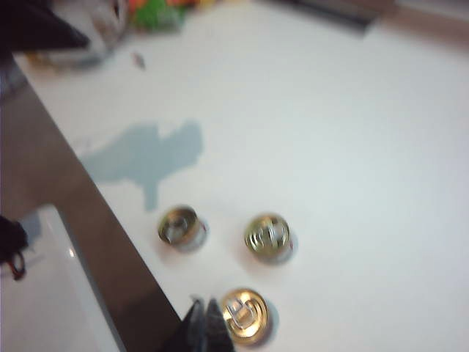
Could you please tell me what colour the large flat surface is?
White, with a slight bluish tint
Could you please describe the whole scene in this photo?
The photo shows a pale, smooth surface with a few small, round, shiny metallic objects resting on it. Dark, blurry parts that are probably the gripper's show at the left and bottom edges, and a shadow falls across the surface. Some blurry, colourful items are in the background at the top left.
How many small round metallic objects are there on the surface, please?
Three
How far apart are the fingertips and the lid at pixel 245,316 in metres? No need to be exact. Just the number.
0.26
